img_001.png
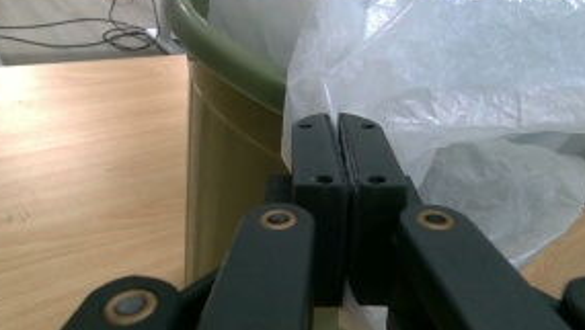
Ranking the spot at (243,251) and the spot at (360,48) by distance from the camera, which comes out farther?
spot at (360,48)
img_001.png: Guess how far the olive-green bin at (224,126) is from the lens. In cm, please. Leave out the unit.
16.8
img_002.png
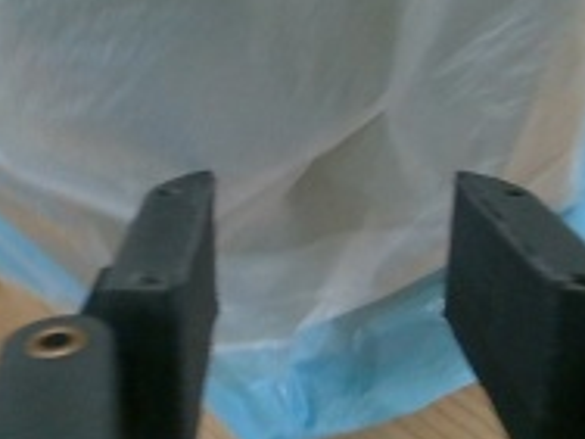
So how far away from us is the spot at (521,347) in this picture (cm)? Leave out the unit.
8.2
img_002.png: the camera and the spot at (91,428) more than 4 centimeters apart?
yep
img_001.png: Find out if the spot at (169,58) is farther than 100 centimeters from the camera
nope
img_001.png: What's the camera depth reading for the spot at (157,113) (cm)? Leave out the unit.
47.5
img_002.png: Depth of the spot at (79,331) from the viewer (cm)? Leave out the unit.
7.0
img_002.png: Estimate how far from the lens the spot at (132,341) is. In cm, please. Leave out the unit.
7.5
